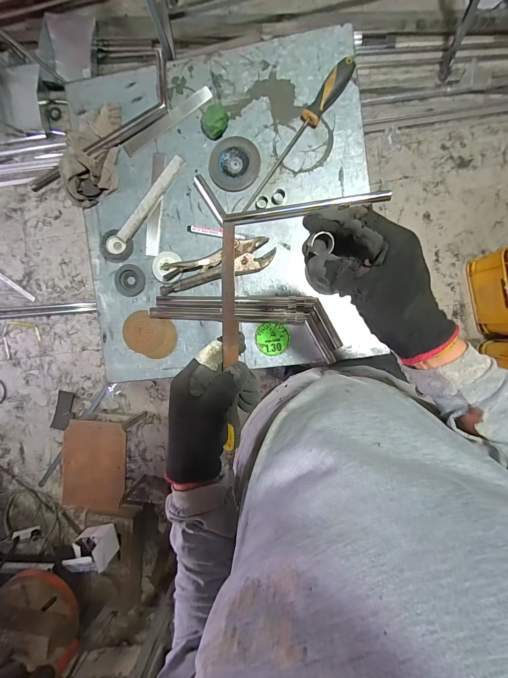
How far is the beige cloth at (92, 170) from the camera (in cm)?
54.5
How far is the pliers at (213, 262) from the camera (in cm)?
53.8
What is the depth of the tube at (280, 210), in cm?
52.4
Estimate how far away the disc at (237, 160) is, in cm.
53.7
